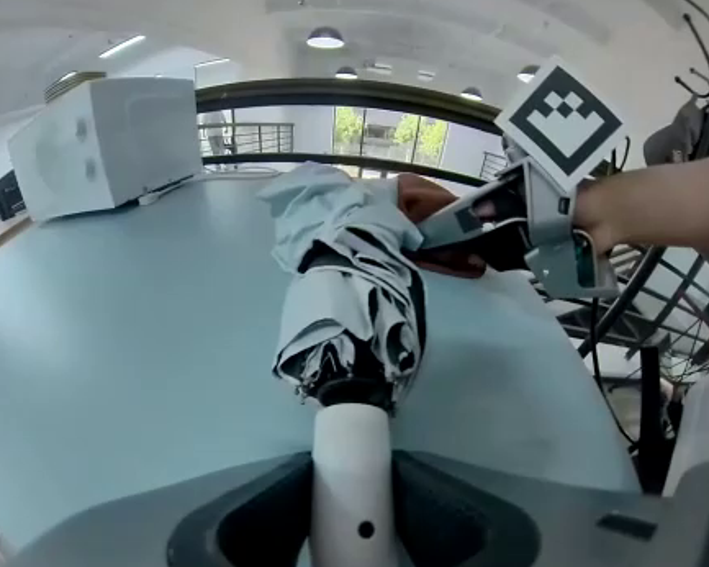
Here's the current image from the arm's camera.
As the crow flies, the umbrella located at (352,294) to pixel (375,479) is 3.0 inches.
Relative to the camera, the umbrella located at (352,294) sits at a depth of 4.4 inches.
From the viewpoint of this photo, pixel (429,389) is 5.3 inches away.
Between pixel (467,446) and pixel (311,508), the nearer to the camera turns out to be pixel (311,508).
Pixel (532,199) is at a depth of 5.6 inches.
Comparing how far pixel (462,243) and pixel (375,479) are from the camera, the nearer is pixel (375,479).
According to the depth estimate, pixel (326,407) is 3.6 inches from the camera.
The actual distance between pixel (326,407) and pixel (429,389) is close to 2.8 inches.
